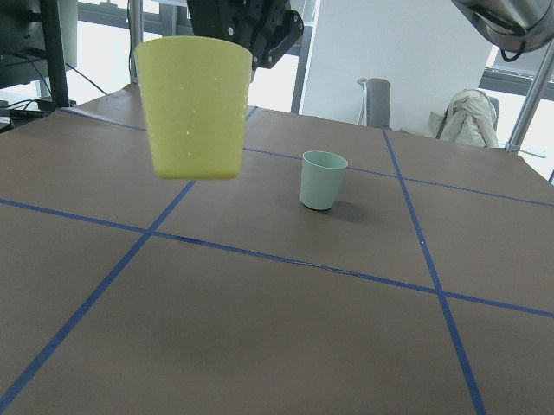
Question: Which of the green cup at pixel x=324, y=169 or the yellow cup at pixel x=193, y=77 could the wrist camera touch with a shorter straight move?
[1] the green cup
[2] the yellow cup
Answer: [2]

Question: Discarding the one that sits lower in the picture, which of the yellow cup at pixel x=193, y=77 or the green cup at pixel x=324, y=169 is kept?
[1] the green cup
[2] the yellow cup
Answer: [2]

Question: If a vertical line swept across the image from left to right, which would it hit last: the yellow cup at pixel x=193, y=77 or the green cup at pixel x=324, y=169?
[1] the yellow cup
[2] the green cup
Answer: [2]

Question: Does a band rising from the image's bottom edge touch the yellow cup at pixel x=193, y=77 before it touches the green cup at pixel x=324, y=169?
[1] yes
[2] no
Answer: [2]

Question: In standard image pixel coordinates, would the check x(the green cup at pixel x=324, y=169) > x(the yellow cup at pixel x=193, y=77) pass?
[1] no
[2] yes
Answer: [2]

